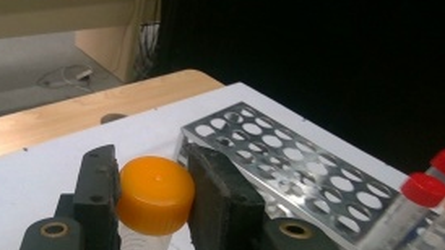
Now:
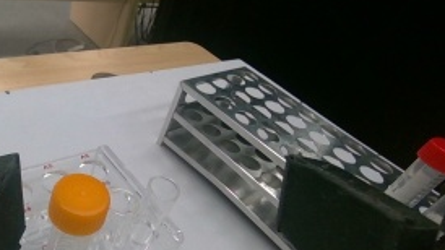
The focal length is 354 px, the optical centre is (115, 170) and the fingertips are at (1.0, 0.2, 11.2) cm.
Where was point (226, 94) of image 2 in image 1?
[224, 135]
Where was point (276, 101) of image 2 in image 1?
[274, 134]
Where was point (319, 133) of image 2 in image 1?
[316, 163]
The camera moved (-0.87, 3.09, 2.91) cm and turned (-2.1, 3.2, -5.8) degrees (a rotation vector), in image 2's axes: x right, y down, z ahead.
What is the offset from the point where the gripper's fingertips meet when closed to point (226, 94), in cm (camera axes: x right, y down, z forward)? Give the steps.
Same point in image 1: (224, 135)
Lens distortion: small
Without the rotation = (224, 135) rotated by (2.1, -3.2, 5.8) degrees = (207, 133)
Parallax in y = 133 - 94 = 39 px
Pixels from centre = 133 - 170 = -37 px
Depth = (focal length × move down - pixels from centre × move ahead) / parallax = (354 × 3.09 - (-37) × 2.91) / 39 = (1093.86 - (-107.67)) / 39 = 1201.53 / 39 = 30.8 cm
Right of the camera = (x - centre x) × depth / focal length = (226 - 115) × 30.8 / 354 = 9.7 cm
Down from the camera = (y - centre y) × depth / focal length = (94 - 170) × 30.8 / 354 = -6.6 cm
Offset = (right, down, depth) - fingertips = (9.7, -6.6, 30.8) - (1.0, 0.2, 11.2) = (8.7, -6.8, 19.6) cm
Between the fingers? no
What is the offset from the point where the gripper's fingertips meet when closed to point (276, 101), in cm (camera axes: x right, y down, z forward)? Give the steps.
Same point in image 1: (274, 134)
Lens distortion: small
Without the rotation = (274, 134) rotated by (2.1, -3.2, 5.8) degrees = (255, 137)
Parallax in y = 137 - 101 = 36 px
Pixels from centre = 137 - 170 = -33 px
Depth = (focal length × move down - pixels from centre × move ahead) / parallax = (354 × 3.09 - (-33) × 2.91) / 36 = (1093.86 - (-96.03)) / 36 = 1189.89 / 36 = 33.1 cm
Right of the camera ≈ 15.2 cm
Down from the camera ≈ -6.5 cm
Offset = (right, down, depth) - fingertips = (15.2, -6.5, 33.1) - (1.0, 0.2, 11.2) = (14.2, -6.7, 21.9) cm
Between the fingers? no
